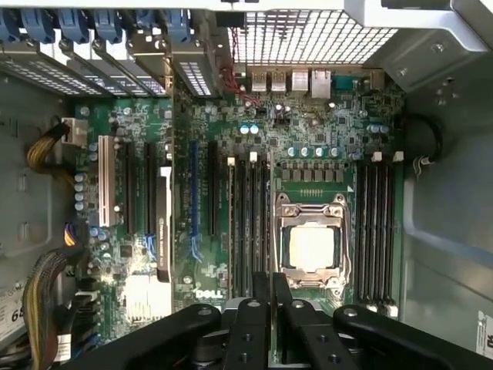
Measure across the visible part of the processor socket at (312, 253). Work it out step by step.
Physical size ~ 8.1 cm
Opposite edges: (312, 204), (312, 287)
Apparent size = 287 - 204 = 83 px
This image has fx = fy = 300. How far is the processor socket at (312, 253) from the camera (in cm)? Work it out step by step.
Distance = focal length * physical size / apparent size = 300 * 8.1 / 83 = 29.3 cm
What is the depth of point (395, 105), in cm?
29.4
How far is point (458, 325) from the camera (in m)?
0.219
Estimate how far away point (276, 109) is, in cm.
28.2
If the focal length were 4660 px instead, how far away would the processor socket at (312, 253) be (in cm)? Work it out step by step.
Distance = focal length * physical size / apparent size = 4660 * 8.1 / 83 = 454.8 cm
